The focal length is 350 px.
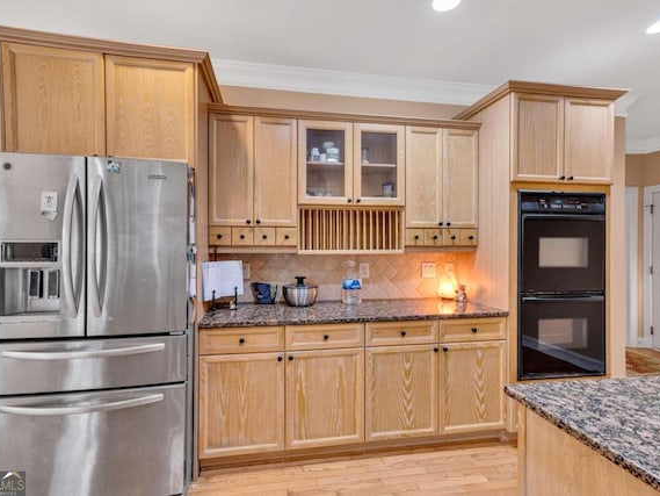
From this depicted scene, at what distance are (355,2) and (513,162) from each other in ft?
4.76

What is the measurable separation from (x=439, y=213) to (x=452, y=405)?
54.8 inches

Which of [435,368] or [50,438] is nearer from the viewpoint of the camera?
[50,438]

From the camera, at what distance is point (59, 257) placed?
166cm

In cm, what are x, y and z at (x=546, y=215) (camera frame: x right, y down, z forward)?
(152, -23, 248)

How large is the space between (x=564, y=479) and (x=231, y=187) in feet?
7.41

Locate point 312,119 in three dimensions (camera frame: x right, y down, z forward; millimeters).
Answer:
(-130, -948, 2564)

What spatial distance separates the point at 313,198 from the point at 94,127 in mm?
1390

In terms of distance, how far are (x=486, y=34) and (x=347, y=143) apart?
1.13 meters

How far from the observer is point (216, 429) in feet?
6.87

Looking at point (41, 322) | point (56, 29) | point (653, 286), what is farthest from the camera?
point (653, 286)

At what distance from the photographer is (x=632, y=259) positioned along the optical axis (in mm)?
4780

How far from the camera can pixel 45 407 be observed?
5.46 feet

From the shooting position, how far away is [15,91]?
1.81 metres

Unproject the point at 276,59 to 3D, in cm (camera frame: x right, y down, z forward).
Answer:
(-41, -143, 264)

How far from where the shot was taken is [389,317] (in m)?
2.30

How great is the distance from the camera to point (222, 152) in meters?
2.43

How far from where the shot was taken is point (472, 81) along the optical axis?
3.01 m

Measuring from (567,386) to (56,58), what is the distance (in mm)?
2758

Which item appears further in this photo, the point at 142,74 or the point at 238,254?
the point at 238,254

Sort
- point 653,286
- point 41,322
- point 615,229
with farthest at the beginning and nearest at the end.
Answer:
point 653,286 > point 615,229 > point 41,322

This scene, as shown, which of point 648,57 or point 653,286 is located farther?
point 653,286

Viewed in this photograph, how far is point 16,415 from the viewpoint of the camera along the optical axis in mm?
1642
